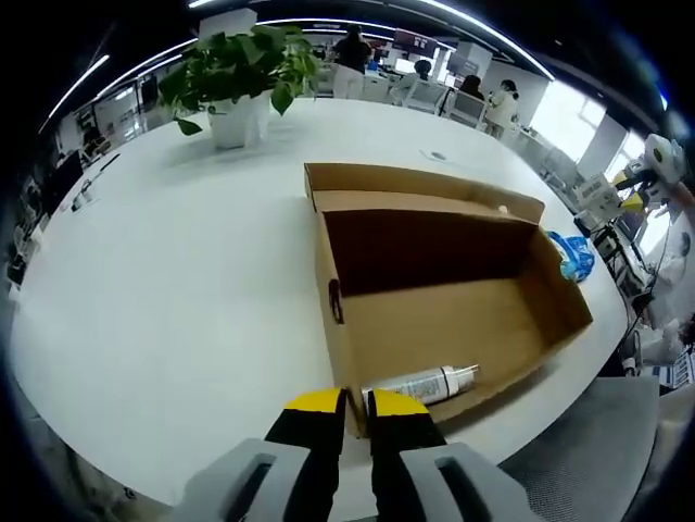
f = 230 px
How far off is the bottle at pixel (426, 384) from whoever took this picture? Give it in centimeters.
16 centimeters

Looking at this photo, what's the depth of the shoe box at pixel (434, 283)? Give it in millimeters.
257 millimeters

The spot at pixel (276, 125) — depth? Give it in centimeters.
48 centimeters

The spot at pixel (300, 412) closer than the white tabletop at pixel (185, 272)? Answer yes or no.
Yes

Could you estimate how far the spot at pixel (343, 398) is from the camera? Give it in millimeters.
97 millimeters

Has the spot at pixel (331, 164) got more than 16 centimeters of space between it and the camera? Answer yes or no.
Yes

